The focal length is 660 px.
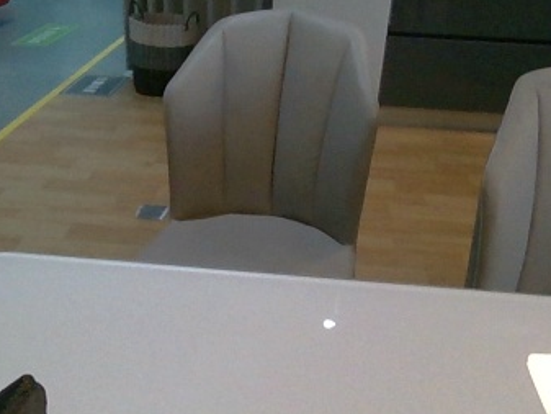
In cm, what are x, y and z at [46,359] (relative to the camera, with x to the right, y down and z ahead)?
(-23.2, 15.4, 64.3)

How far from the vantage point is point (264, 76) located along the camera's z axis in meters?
1.459

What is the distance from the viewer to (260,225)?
61.22 inches

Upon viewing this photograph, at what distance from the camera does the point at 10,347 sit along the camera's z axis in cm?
65.7

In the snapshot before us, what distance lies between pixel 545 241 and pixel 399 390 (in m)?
0.674

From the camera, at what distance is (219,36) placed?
143.4cm

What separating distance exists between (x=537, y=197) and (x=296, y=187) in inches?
22.01

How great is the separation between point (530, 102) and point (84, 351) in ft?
2.805

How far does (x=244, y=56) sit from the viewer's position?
1.448 metres

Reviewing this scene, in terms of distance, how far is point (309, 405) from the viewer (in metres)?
0.597

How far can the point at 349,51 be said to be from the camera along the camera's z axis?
4.415ft

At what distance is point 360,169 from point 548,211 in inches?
15.38

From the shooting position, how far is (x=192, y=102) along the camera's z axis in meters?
1.455

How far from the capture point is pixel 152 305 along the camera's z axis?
0.738m

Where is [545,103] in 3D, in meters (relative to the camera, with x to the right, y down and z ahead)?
(0.456, -0.172, 1.139)

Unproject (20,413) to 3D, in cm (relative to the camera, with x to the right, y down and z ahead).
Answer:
(-3.5, 2.8, 8.6)
